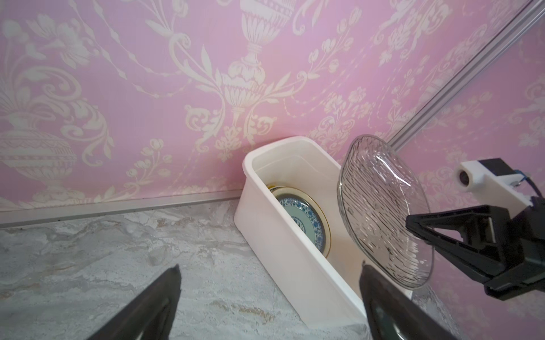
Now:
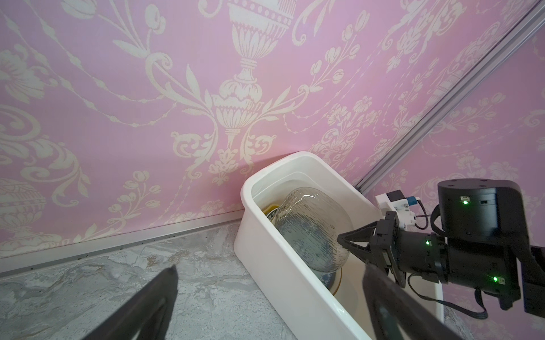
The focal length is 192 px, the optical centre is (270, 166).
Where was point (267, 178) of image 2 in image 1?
[266, 155]
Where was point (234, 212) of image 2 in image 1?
[235, 191]
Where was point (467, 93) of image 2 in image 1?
[457, 91]
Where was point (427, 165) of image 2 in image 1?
[419, 159]
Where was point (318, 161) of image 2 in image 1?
[315, 146]
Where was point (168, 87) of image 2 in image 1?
[186, 64]
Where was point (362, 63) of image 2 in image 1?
[356, 55]
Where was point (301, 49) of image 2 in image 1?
[300, 38]
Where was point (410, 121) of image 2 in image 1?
[404, 116]
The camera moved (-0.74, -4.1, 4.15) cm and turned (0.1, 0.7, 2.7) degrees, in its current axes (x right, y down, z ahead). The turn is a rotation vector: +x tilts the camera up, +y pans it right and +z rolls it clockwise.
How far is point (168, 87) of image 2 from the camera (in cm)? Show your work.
In image 1: (186, 64)
Lens distortion: small, but non-square pixels can throw off triangulation
Depth ≈ 22.8 cm
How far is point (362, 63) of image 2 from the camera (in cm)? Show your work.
In image 1: (356, 55)
Lens distortion: small, but non-square pixels can throw off triangulation
Depth ≈ 33.1 cm
